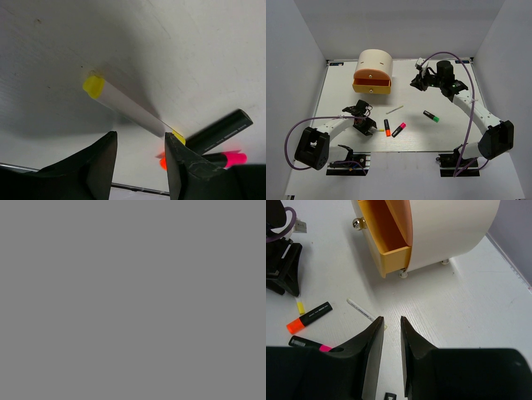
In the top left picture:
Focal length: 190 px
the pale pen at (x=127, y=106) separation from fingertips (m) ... 0.04
